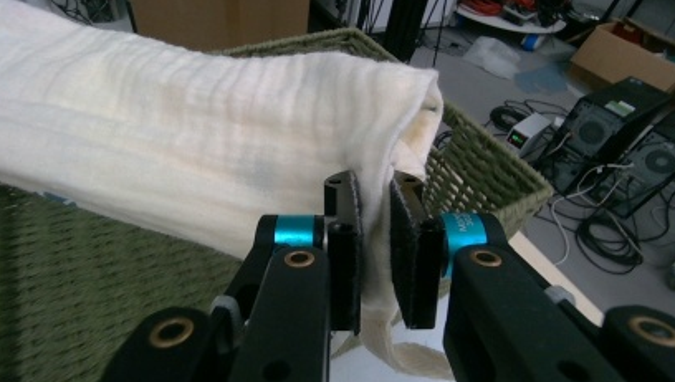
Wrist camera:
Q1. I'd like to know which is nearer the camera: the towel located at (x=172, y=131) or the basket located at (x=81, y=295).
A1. towel

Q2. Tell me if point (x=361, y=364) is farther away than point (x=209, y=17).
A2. No

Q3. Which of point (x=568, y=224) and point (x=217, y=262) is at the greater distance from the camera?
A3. point (x=568, y=224)

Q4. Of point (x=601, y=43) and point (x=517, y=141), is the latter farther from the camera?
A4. No

